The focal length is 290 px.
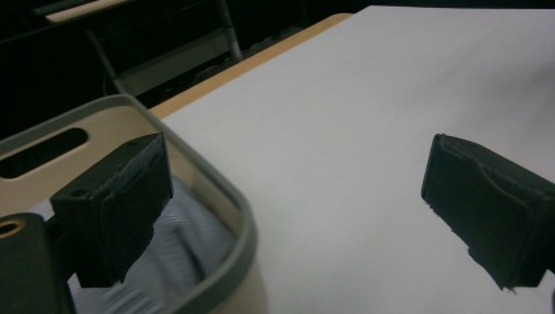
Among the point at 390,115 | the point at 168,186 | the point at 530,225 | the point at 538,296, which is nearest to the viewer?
the point at 530,225

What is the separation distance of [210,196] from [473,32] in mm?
511

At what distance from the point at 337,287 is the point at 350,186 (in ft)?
0.309

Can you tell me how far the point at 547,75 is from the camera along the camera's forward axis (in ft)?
1.087

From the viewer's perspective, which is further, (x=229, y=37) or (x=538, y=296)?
(x=229, y=37)

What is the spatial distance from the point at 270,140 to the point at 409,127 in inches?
6.06

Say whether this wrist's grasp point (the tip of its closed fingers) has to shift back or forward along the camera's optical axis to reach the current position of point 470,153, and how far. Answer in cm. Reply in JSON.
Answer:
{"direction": "back", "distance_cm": 3.7}

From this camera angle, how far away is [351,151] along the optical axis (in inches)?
11.63

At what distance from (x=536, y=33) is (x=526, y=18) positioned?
66 millimetres

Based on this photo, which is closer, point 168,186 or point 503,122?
point 168,186

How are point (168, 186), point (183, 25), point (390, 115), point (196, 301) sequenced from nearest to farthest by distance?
point (168, 186)
point (196, 301)
point (390, 115)
point (183, 25)

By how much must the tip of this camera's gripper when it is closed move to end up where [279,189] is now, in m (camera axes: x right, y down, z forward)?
(-0.008, 0.029, 0.161)

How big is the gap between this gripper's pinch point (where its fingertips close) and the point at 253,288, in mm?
128

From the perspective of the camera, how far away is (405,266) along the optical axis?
0.639ft

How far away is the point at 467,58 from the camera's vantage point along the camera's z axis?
39.8 cm

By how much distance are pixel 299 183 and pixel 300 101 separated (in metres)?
0.155

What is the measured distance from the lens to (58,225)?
0.062 metres

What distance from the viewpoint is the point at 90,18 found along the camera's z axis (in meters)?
0.896

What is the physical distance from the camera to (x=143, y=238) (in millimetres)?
77

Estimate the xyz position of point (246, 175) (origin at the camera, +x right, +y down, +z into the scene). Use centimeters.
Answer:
(-3.2, 2.0, 29.6)

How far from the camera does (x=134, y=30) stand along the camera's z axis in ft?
5.031

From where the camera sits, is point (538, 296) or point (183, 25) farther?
point (183, 25)

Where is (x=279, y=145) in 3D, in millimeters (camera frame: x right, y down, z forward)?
(2, -13, 324)

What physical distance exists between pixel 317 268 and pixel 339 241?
2.8 centimetres

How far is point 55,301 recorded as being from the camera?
44mm

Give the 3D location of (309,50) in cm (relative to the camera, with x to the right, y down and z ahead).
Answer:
(6.0, -20.0, 53.0)

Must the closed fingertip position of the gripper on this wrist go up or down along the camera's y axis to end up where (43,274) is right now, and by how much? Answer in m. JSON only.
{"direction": "down", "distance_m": 0.018}
